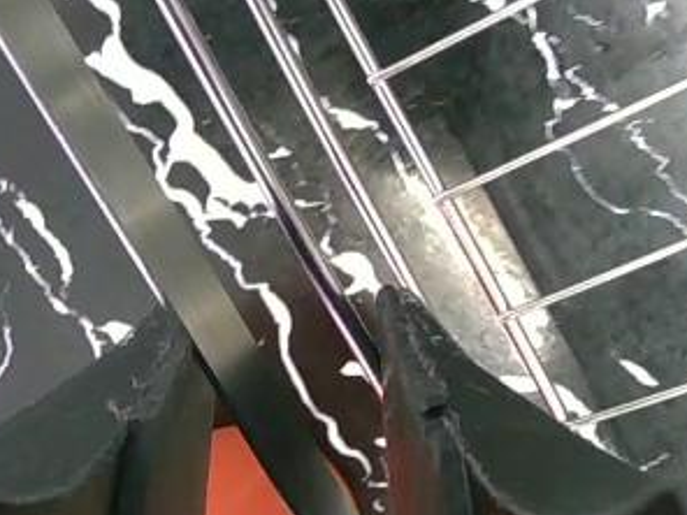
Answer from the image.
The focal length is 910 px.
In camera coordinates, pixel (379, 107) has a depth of twenty-two centimetres.
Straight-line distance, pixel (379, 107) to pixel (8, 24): twelve centimetres.
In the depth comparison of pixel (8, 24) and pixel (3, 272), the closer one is pixel (8, 24).
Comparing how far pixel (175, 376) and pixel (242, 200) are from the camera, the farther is pixel (242, 200).
